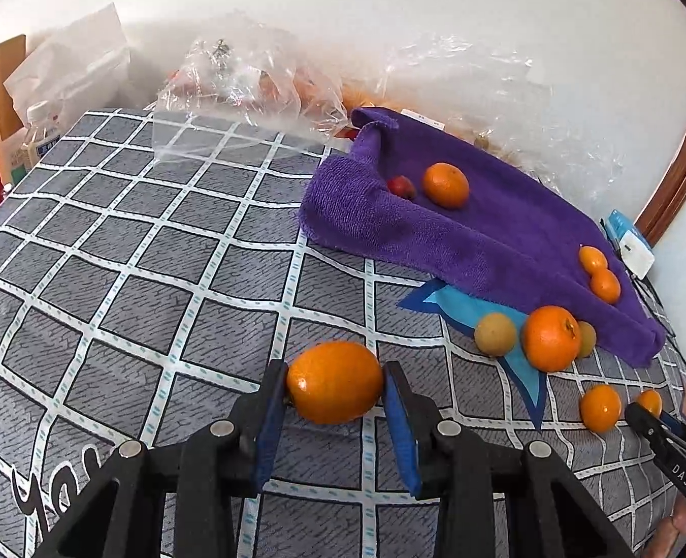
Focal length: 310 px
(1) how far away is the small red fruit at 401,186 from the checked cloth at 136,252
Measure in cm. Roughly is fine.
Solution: 18 centimeters
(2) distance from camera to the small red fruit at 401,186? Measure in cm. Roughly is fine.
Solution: 22 centimeters
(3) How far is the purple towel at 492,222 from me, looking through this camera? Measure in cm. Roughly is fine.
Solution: 26 centimeters
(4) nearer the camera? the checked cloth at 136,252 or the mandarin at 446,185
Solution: The checked cloth
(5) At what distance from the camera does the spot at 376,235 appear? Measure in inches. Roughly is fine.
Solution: 7 inches
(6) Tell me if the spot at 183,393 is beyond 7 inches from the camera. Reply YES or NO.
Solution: NO
